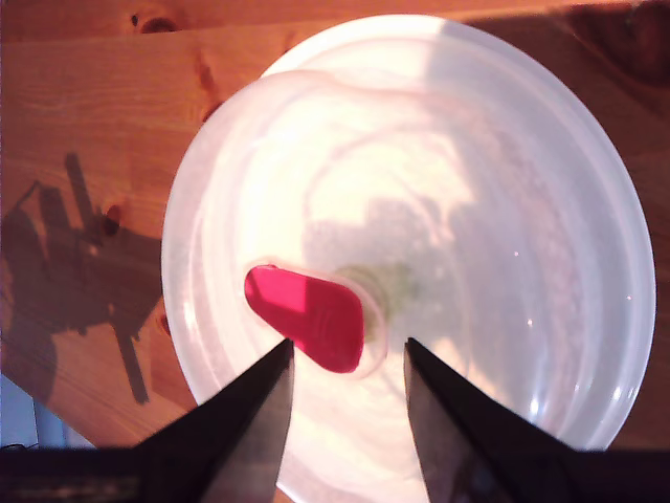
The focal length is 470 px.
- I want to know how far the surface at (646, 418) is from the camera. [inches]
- About 6.5 in
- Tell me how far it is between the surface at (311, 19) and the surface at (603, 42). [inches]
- About 4.8 in
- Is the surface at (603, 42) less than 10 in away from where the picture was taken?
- Yes
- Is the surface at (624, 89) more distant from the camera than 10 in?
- No
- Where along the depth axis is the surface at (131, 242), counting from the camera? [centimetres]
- About 32.5 cm
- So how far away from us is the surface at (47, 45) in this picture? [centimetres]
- About 34.2 cm
